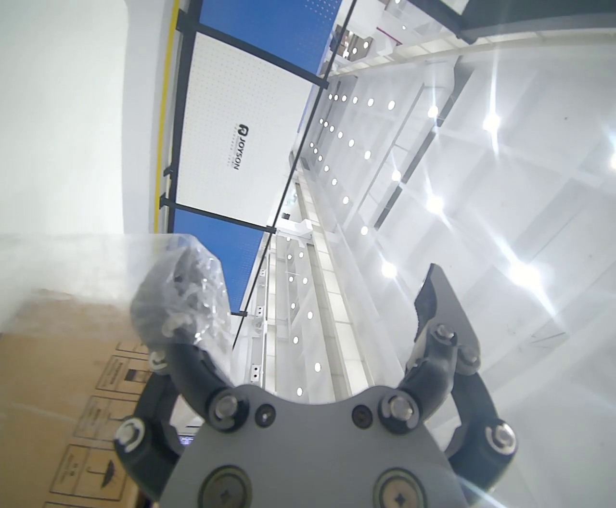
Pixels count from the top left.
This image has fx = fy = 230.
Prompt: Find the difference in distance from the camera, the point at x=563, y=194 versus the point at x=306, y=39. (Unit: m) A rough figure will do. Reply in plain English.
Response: The point at x=563, y=194 is farther from the camera than the point at x=306, y=39 by 2.1m.

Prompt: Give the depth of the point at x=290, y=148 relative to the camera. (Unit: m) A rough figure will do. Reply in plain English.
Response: The picture puts the point at x=290, y=148 at a depth of 2.1m.

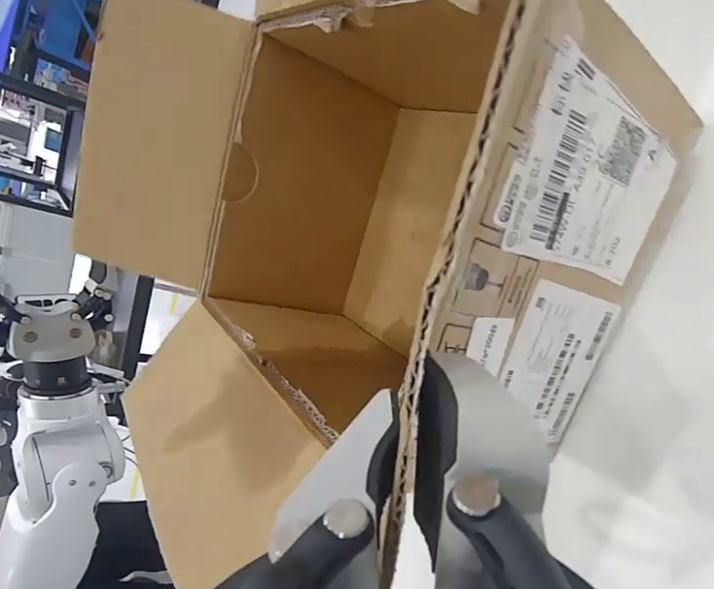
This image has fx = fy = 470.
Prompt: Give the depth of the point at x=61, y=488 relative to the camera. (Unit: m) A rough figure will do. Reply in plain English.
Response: The picture puts the point at x=61, y=488 at a depth of 0.5m.

